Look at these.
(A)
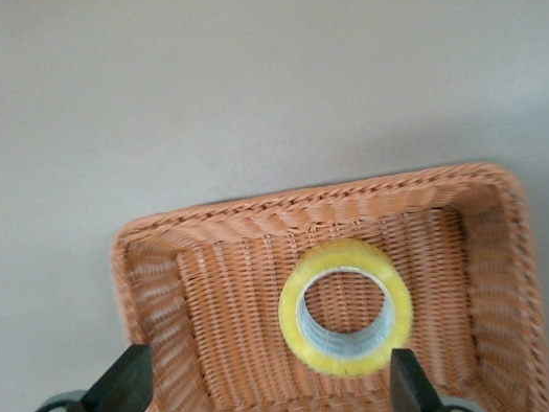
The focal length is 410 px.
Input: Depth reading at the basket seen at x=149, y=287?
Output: 0.371 meters
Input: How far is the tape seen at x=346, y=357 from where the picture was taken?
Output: 0.338 meters
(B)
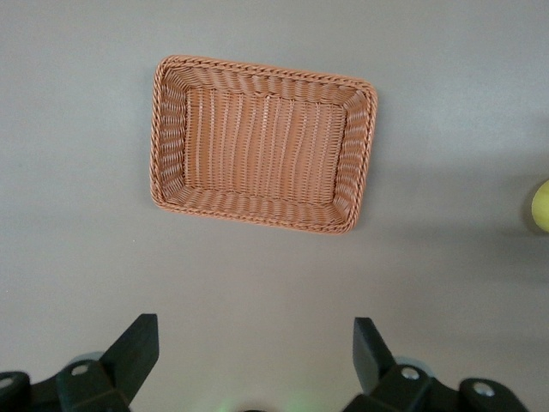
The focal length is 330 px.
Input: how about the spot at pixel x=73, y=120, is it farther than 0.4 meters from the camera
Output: yes
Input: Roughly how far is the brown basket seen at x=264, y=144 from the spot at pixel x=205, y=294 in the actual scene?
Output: 0.298 meters
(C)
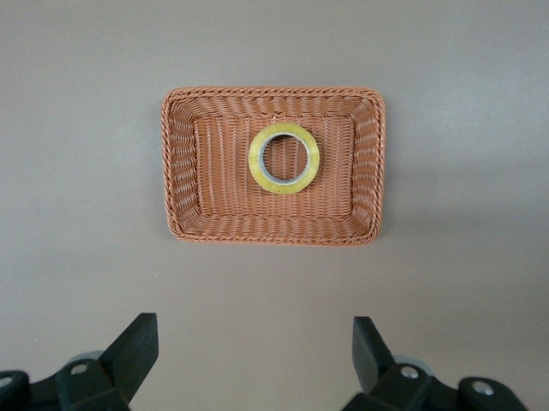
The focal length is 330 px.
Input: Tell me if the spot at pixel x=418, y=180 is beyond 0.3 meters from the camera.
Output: yes
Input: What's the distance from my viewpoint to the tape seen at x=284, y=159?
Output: 0.563 meters
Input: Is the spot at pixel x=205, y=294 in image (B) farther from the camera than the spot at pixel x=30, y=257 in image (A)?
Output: yes
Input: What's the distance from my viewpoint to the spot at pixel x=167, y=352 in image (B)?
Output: 0.654 meters
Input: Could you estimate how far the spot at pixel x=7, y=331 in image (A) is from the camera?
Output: 0.429 meters
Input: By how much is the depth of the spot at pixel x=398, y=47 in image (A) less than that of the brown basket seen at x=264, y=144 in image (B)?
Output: 0.212 meters
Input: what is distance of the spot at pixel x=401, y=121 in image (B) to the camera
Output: 0.547 meters
